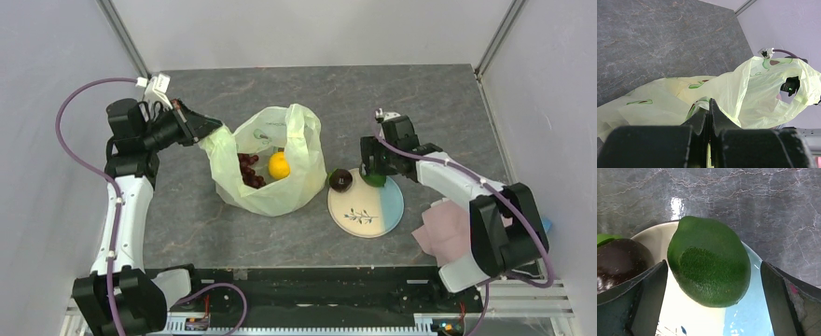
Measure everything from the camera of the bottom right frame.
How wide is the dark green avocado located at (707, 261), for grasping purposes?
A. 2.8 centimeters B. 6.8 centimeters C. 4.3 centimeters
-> B
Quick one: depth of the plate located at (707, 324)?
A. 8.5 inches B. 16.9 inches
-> A
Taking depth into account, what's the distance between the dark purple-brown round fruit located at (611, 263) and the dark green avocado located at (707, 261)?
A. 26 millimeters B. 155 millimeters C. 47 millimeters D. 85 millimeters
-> D
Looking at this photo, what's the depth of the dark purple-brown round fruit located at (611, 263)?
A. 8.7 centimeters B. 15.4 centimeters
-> B
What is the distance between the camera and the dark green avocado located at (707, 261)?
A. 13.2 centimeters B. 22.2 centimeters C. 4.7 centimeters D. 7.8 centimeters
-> A
